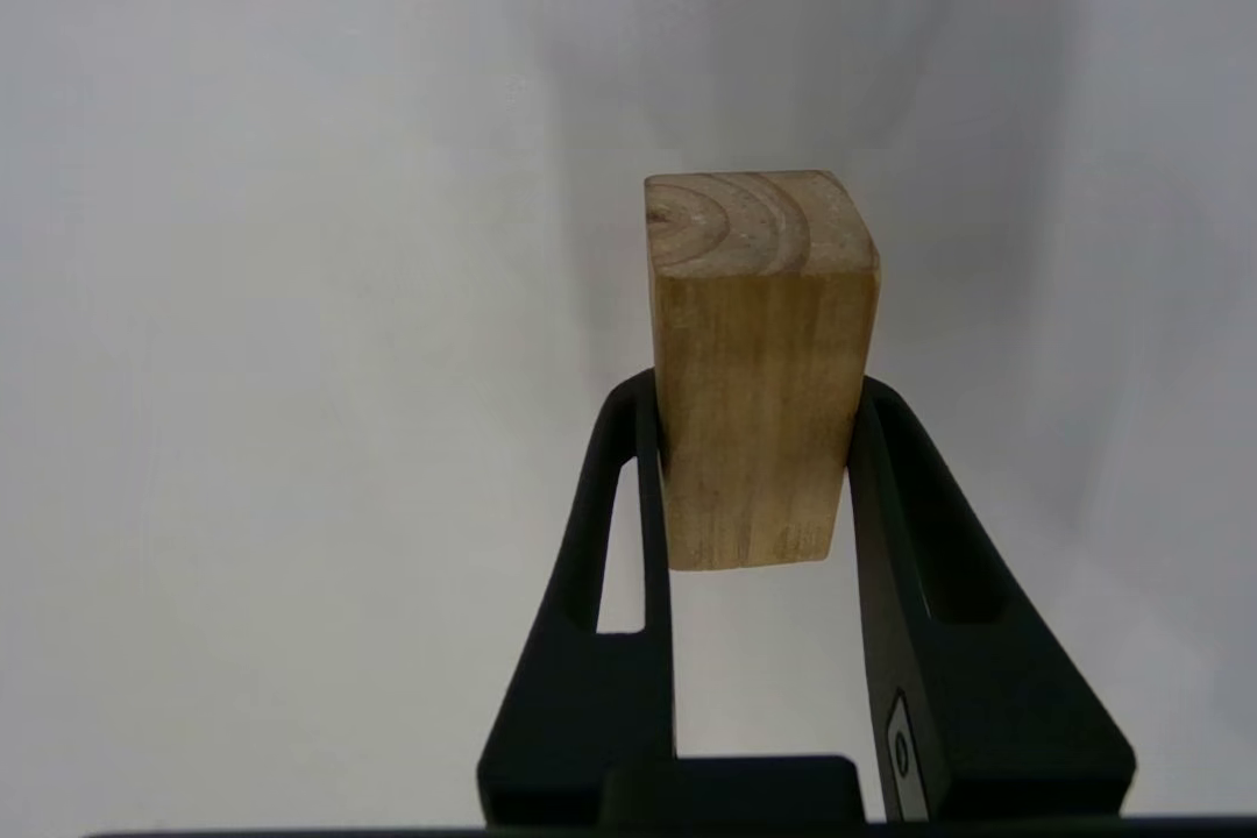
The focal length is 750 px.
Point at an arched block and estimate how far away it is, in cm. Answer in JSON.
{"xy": [758, 373], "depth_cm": 10.4}
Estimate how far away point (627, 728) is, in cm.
6.8
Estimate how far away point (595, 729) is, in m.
0.068
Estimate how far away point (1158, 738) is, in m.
0.237
